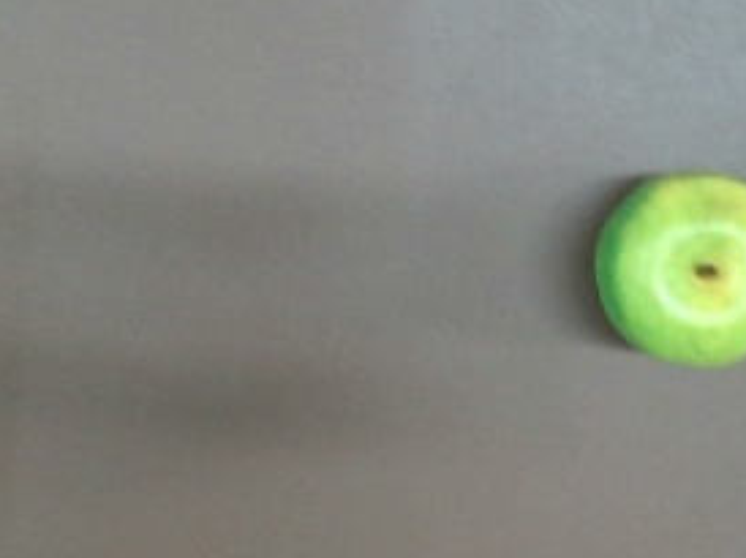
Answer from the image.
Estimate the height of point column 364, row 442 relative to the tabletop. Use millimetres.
0 millimeters.
